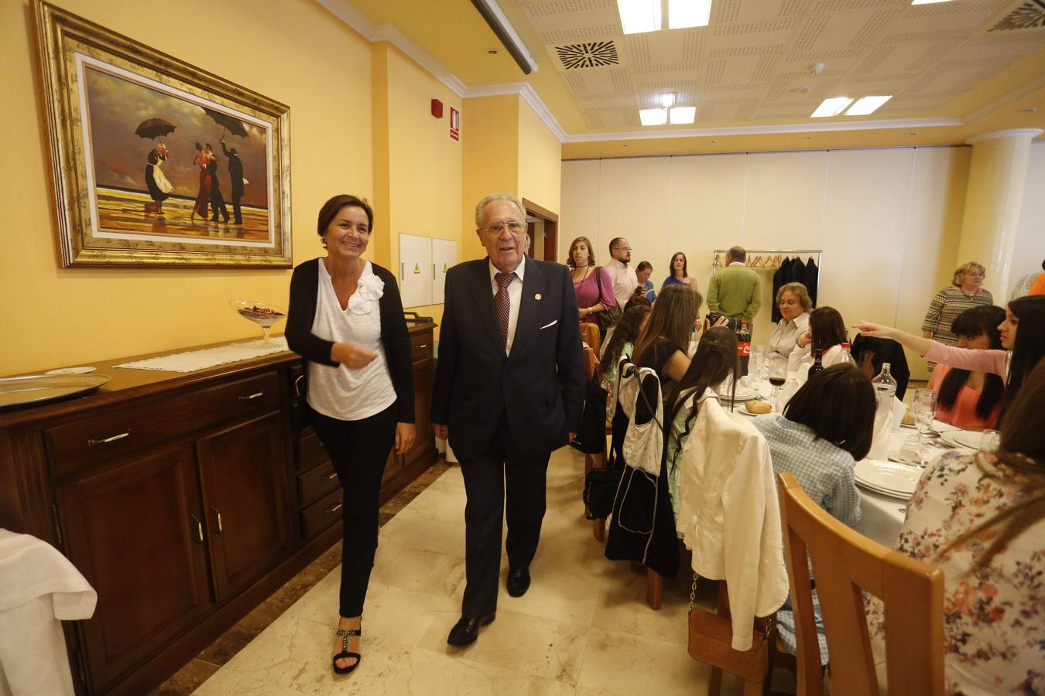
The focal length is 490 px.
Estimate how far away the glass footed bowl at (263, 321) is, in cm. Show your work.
Edges: (232, 303), (275, 322)
True size ≈ 22.1 cm
Size in pixels = √((275 − 232)² + (322 − 303)²) = 47 px
Depth = focal length × true size ÷ size in pixels = 490 × 22.1 ÷ 47 = 230.4 cm
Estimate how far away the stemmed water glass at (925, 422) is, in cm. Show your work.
Edges: (922, 388), (922, 464)
True size ≈ 27.9 cm
Size in pixels = 464 − 388 = 76 px
Depth = focal length × true size ÷ size in pixels = 490 × 27.9 ÷ 76 = 179.9 cm
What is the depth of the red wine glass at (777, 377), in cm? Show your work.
Edges: (777, 353), (777, 410)
True size ≈ 26.4 cm
Size in pixels = 410 − 353 = 57 px
Depth = focal length × true size ÷ size in pixels = 490 × 26.4 ÷ 57 = 226.9 cm
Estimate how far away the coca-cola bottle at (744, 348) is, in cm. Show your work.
Edges: (745, 321), (740, 377)
True size ≈ 37.2 cm
Size in pixels = √((745 − 740)² + (377 − 321)²) = 56 px
Depth = focal length × true size ÷ size in pixels = 490 × 37.2 ÷ 56 = 325.5 cm
